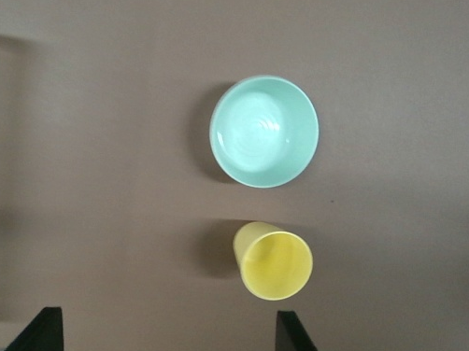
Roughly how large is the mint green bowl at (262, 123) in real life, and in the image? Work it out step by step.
True size ≈ 12.3 cm
Edges: (264, 76), (264, 187)
Size in the image = 187 - 76 = 111 px
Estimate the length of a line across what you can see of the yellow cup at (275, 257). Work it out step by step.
True size ≈ 7.9 cm
Edges: (239, 268), (309, 248)
Size in the image = sqrt((309 - 239)^2 + (268 - 248)^2) = 73 px
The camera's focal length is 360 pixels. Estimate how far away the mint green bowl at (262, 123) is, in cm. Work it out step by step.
Distance from the camera = focal length * true size / size in the image = 360 * 12.3 / 111 = 39.9 cm
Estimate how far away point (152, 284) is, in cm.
46.0
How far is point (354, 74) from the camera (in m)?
0.441
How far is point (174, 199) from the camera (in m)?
0.444
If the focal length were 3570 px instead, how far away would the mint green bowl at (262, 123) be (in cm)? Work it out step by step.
Distance from the camera = focal length * true size / size in the image = 3570 * 12.3 / 111 = 395.6 cm
